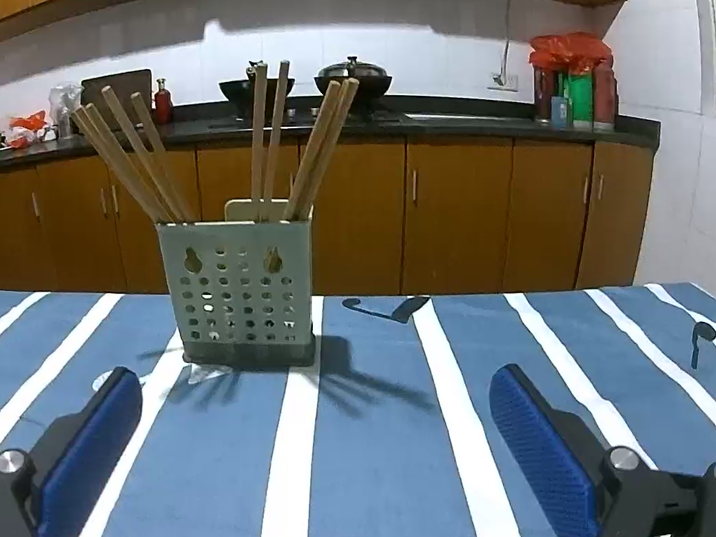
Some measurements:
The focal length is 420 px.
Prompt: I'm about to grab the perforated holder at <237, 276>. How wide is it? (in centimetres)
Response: 13.1

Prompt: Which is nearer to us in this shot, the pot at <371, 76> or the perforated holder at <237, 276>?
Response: perforated holder

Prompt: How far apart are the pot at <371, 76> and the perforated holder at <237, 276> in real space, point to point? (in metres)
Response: 1.430

